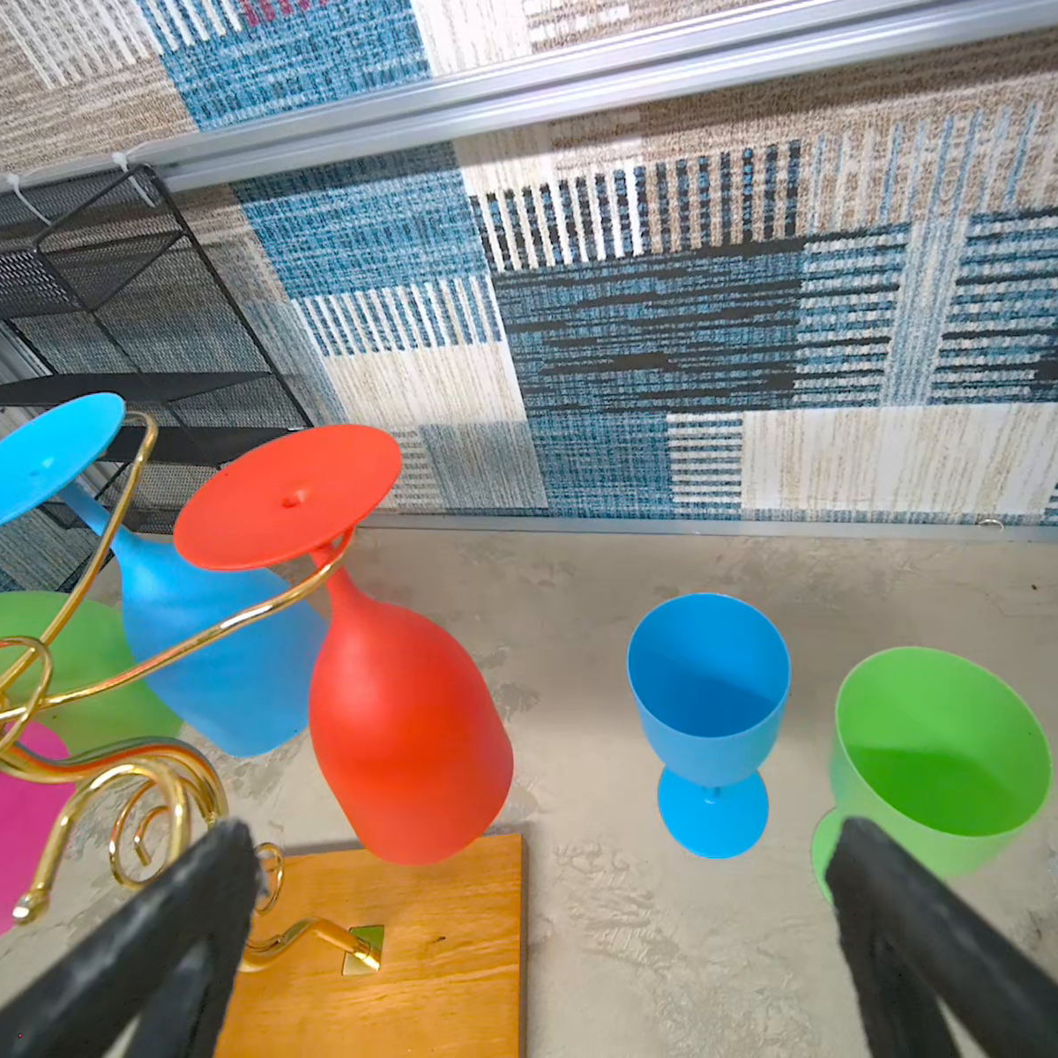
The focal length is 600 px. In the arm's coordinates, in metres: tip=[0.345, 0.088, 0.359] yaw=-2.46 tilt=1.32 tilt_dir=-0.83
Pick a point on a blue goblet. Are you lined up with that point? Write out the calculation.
Blue goblet: pixel (709, 655)
Spot straight below the gripper: below the picture
Gap right in the picture: about 0.059 m
Gap up in the picture: about 0.184 m
Picture right, in the arm's axes = (cos(yaw), sin(yaw)) = (cos(-2.46), sin(-2.46)) = (-0.777, -0.630)
Picture up, in the arm's axes = (-sin(yaw), cos(yaw)) = (0.630, -0.777)
Move = gap right * picture right + gap up * picture up = 0.059 * (-0.777, -0.630) + 0.184 * (0.630, -0.777) = (0.070, -0.180) m
New position = tip + move = (0.345, 0.088) + (0.070, -0.180) = (0.415, -0.092) m
Distance to move = sqrt(0.070^2 + (-0.180)^2) = 0.193 m
Lined up (within 0.02 m)? 0.193 >= 0.02, so no
